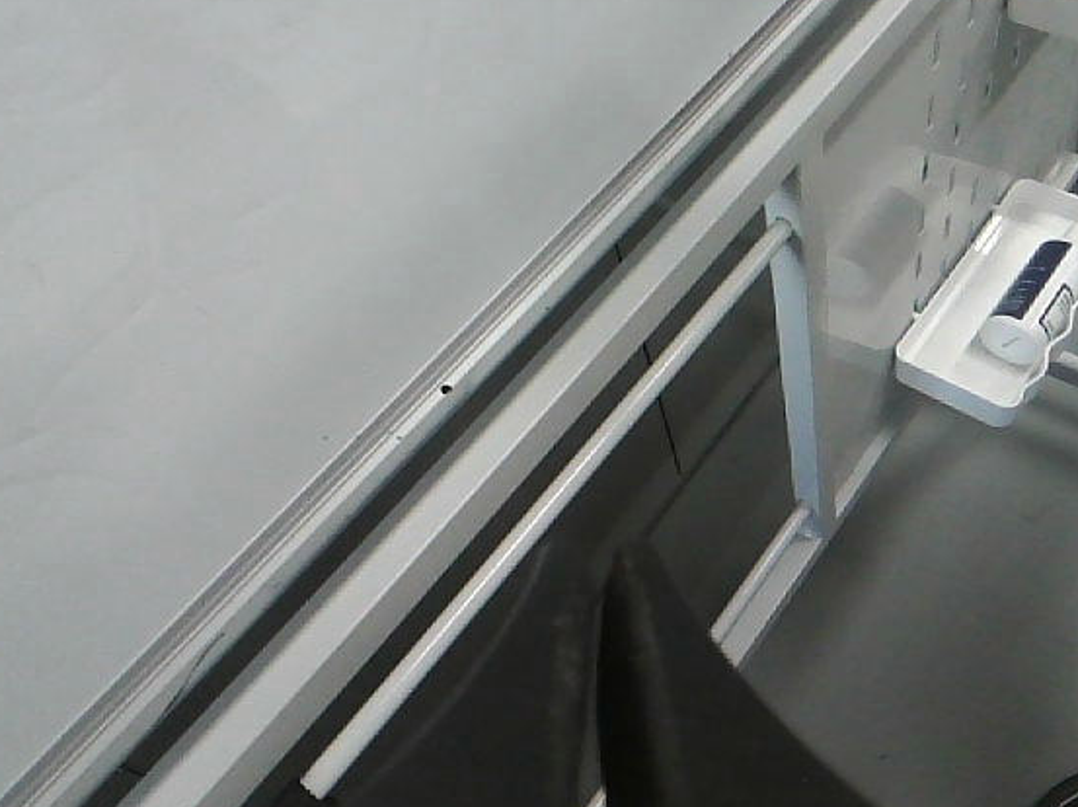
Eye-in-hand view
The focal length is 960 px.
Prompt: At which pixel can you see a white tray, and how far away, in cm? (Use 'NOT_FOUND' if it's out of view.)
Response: column 948, row 367, 64.1 centimetres

